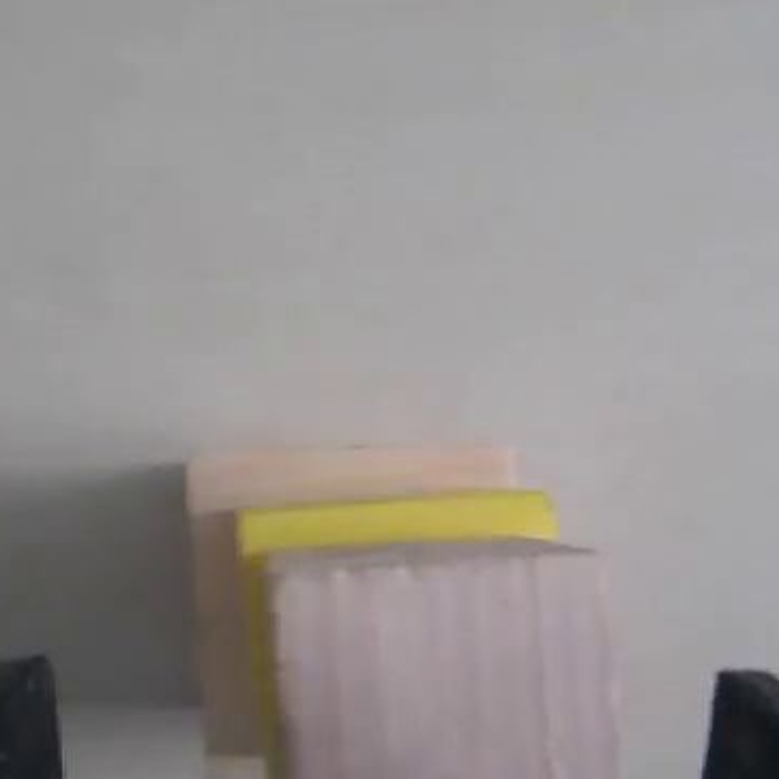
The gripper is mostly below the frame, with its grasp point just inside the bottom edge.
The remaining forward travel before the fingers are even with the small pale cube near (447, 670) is 1 inch.
